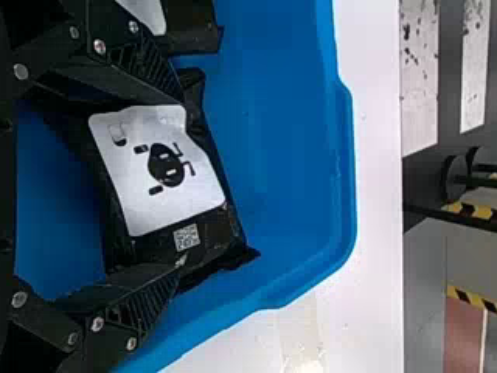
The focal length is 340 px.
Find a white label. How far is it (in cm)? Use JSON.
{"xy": [159, 168], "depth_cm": 17.3}
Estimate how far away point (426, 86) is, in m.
1.88
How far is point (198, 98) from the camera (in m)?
0.20
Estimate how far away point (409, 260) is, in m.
2.04
